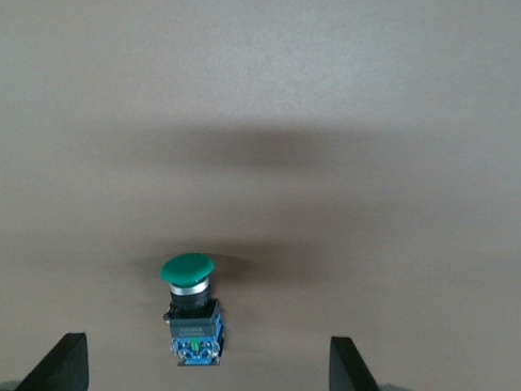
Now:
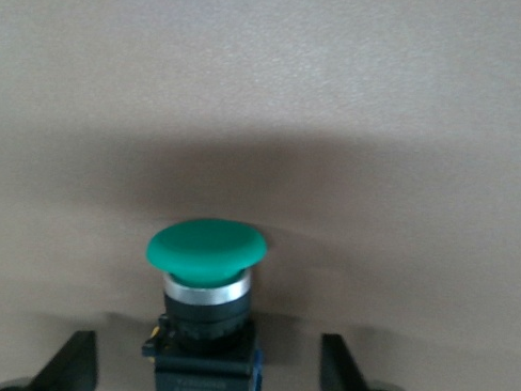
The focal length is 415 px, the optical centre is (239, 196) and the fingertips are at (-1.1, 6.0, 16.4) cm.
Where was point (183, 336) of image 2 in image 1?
[181, 310]
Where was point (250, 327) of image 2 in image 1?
[213, 302]
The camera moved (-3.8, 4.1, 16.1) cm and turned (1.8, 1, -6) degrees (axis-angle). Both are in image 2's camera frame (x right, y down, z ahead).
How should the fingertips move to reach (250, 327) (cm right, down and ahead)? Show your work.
Match in image 1: (213, 302)
Lens distortion: small
With the camera's turn undone = (213, 302) rotated by (-1.8, -1, 6) degrees = (194, 312)
Parallax in x = 194 − 250 = -56 px
Pixels from centre = 194 − 239 = -45 px
Depth = (focal length × move right − pixels from centre × move ahead) / parallax = (415 × (-3.8) − (-45) × 16.1) / (-56) = (-1577 − (-724.5)) / (-56) = -852.5 / (-56) = 15.2 cm
Right of the camera = (x − centre x) × depth / focal length = (250 − 239) × 15.2 / 415 = 0.4 cm
Down from the camera = (y − centre y) × depth / focal length = (327 − 196) × 15.2 / 415 = 4.8 cm
Offset = (right, down, depth) − fingertips = (0.4, 4.8, 15.2) − (-1.1, 6.0, 16.4) = (1.5, -1.2, -1.2) cm
Between the fingers? maybe
